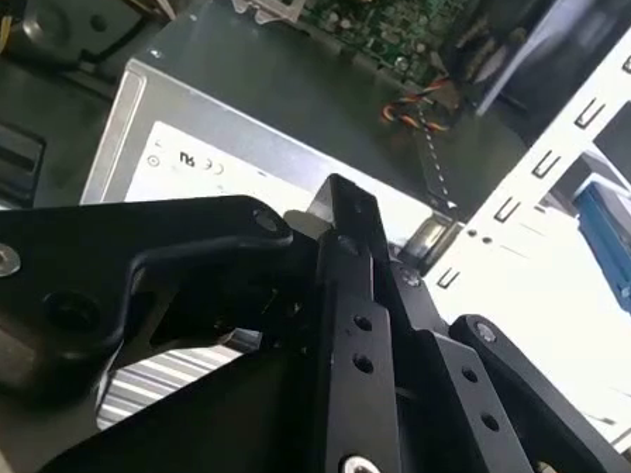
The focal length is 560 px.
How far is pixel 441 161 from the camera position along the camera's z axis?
269 mm

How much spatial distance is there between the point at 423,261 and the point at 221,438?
0.572 ft

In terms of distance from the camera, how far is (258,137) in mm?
212

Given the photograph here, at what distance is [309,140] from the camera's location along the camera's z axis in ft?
0.714

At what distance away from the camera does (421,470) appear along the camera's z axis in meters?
0.077

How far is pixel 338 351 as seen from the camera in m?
0.081

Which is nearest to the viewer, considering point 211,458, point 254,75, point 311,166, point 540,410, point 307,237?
point 211,458

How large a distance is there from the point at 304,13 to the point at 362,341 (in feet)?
0.904

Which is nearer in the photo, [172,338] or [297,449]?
[297,449]

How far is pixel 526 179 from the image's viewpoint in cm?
19.9

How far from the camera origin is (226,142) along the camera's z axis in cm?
21.4

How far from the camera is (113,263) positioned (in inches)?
3.20

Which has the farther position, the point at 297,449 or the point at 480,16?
the point at 480,16

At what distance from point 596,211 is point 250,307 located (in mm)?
290

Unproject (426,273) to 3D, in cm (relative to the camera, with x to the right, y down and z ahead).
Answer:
(4.5, 1.5, 22.7)

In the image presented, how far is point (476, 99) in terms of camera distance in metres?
0.206

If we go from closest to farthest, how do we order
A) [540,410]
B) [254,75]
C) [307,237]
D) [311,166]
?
[540,410], [307,237], [311,166], [254,75]

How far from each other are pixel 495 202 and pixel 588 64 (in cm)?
5.6

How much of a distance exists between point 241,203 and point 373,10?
0.806 feet

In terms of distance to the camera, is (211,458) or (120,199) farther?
(120,199)

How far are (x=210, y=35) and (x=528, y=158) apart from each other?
15.1cm

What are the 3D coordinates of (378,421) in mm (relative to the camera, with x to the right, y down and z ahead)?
(8, 24, 72)

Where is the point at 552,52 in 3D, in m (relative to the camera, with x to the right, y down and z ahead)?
(0.083, -0.064, 0.191)
